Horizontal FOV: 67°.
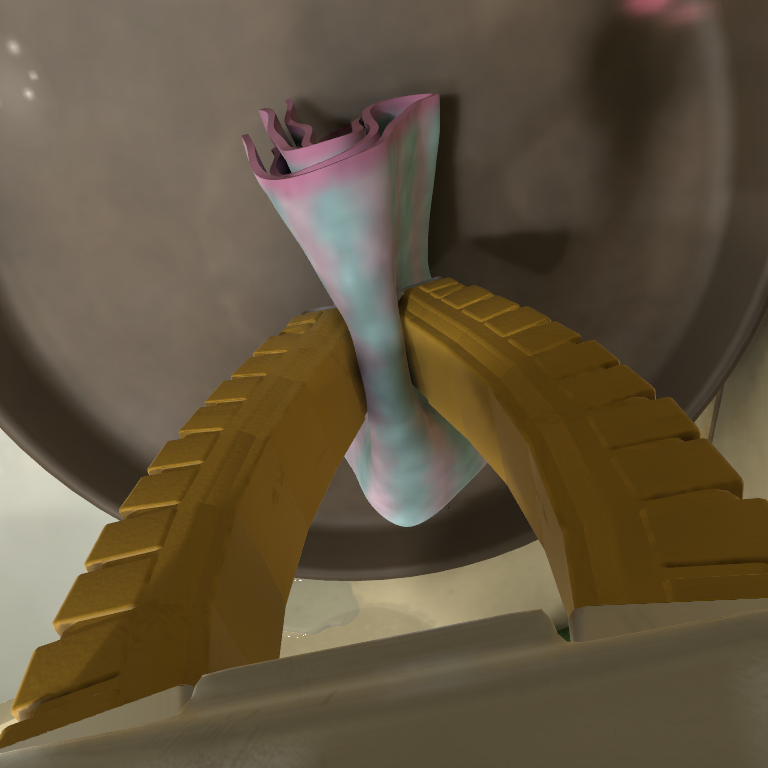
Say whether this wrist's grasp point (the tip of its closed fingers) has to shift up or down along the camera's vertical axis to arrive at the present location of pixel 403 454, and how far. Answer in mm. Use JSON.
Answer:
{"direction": "down", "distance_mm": 32}

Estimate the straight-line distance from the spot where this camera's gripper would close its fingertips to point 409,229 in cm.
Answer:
3.4

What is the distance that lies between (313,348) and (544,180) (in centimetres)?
12.1

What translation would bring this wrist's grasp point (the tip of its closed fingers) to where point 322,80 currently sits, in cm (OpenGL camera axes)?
(-2.0, 8.9, -2.4)

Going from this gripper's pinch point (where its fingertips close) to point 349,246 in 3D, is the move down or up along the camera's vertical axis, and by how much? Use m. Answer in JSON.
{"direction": "up", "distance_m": 0.019}

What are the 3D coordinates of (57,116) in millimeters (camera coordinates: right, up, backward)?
(-110, 90, -195)

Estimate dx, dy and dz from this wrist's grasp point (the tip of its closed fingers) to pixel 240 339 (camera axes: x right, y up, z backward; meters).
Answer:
(-0.059, 0.006, -0.068)

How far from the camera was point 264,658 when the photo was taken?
0.302ft

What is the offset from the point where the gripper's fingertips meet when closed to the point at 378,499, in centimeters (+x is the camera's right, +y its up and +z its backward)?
(-0.2, -4.8, -1.0)

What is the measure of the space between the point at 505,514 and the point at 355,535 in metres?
0.073

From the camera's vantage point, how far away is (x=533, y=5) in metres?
0.184

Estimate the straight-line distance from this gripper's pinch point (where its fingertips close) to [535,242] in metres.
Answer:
0.089

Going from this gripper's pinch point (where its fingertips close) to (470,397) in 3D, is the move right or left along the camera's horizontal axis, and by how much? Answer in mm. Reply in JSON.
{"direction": "right", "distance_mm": 18}

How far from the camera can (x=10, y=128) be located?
0.196 meters

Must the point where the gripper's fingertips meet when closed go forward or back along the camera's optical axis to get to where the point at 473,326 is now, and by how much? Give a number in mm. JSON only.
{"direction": "back", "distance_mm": 41}

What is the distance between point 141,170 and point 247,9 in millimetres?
64

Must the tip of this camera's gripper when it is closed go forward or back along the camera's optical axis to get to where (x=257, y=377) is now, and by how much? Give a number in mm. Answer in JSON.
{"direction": "back", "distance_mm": 37}

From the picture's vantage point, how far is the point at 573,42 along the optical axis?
0.620 feet

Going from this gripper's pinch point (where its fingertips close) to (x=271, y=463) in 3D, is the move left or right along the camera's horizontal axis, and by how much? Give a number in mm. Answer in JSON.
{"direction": "left", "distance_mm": 22}

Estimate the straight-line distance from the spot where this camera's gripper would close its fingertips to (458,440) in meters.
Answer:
0.038
